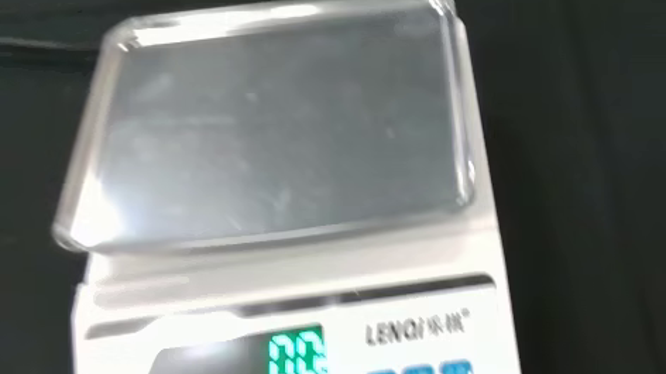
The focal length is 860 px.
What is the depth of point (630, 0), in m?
0.558
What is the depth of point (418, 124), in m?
0.406
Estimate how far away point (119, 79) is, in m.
0.436
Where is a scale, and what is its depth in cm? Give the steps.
Position in the image: (292, 306)
Edge pixels: (87, 262), (493, 206)
Size in the image = sqrt((493 - 87)^2 + (262 - 206)^2) = 410 px
Real size ≈ 18.2 cm
Distance from the camera = focal length * real size / size in the image = 860 * 18.2 / 410 = 38.2 cm
